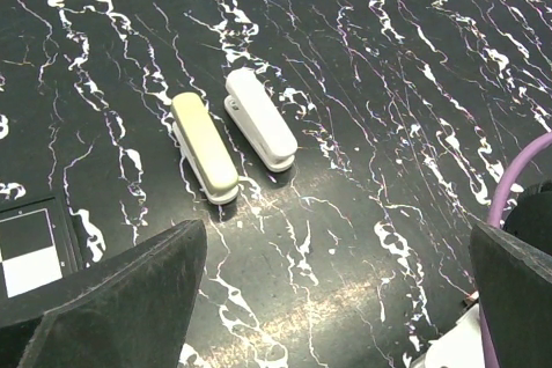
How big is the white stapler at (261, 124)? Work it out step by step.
Actual size ~ 10.8 cm
Endpoints: (230, 74), (287, 167)
Size in the image = sqrt((287 - 230)**2 + (167 - 74)**2) = 109 px
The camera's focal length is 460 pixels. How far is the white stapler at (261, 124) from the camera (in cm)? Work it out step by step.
Distance = focal length * actual size / size in the image = 460 * 10.8 / 109 = 45.6 cm
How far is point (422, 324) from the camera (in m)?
0.416
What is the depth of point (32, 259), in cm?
34.9
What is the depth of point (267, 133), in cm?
43.9
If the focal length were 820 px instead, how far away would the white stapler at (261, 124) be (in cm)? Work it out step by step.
Distance = focal length * actual size / size in the image = 820 * 10.8 / 109 = 81.2 cm
